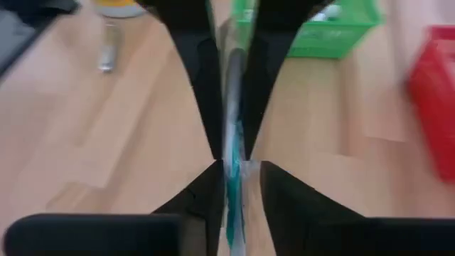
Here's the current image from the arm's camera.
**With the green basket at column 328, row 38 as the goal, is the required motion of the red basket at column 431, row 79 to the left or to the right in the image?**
Left.

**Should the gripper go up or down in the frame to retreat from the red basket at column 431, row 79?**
Down.

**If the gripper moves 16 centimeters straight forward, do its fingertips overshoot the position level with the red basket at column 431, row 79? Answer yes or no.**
Yes.

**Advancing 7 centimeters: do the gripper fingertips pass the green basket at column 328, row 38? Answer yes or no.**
No.

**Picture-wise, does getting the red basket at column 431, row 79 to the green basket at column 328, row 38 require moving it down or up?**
Up.

